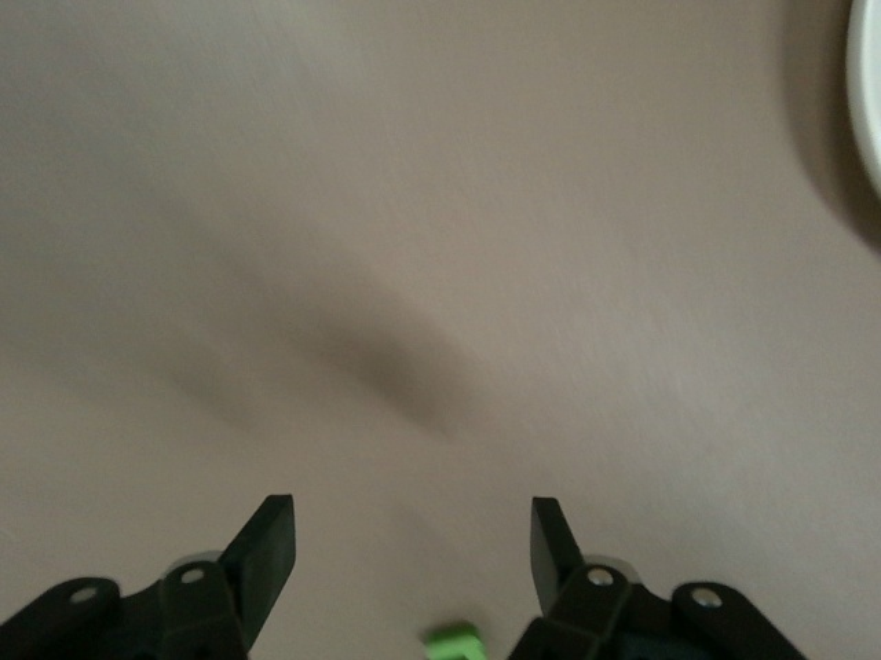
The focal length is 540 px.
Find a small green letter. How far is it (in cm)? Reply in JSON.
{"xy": [453, 640], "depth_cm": 23.0}
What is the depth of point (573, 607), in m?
0.100
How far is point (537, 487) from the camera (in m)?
0.223
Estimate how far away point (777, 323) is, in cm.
21.3
